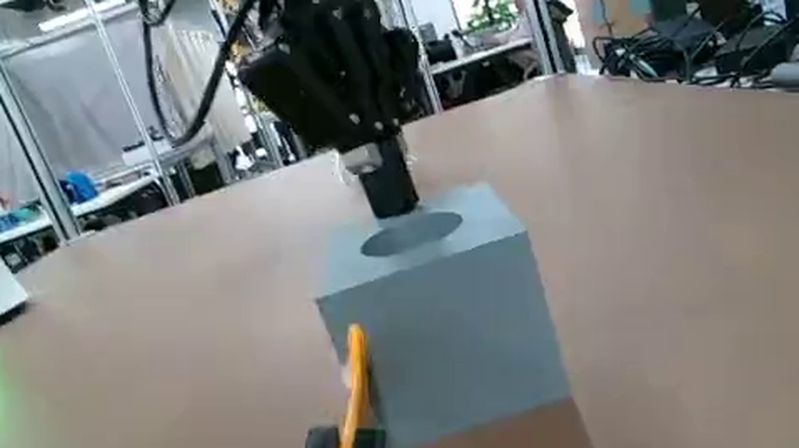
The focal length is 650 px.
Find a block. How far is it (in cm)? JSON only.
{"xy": [442, 287], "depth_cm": 25.8}
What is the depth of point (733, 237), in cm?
37.4
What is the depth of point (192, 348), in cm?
49.9
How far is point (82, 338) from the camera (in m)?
0.63
